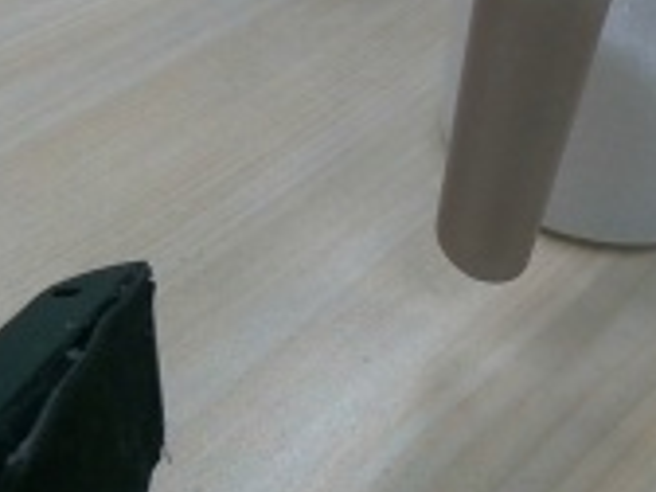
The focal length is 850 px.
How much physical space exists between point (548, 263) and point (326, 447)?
0.063m

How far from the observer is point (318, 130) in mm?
203

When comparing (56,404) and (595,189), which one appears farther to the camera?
(595,189)

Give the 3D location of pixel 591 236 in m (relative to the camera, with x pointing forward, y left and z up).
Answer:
(0.177, -0.057, 0.002)

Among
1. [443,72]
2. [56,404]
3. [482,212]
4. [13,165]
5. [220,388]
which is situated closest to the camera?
[56,404]

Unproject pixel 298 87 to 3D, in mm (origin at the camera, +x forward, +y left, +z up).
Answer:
(213, 7, 39)

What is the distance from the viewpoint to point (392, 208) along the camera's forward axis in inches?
7.40

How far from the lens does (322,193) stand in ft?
0.626

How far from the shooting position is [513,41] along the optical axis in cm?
11.1

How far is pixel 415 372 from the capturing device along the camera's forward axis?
0.162 metres

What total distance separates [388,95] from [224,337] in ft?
0.257

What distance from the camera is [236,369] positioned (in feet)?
0.535

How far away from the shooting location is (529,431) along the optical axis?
154 millimetres

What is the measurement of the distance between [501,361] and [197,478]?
0.061 metres

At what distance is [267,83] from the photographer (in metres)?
0.213

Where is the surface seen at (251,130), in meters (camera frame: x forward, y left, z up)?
(0.204, 0.018, 0.027)

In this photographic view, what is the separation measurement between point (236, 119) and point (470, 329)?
78mm

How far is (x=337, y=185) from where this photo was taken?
0.192 metres

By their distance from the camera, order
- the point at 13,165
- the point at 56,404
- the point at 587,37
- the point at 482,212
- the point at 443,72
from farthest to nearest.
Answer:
the point at 443,72 → the point at 13,165 → the point at 482,212 → the point at 587,37 → the point at 56,404

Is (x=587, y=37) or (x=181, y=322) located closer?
(x=587, y=37)

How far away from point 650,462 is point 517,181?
6.2cm
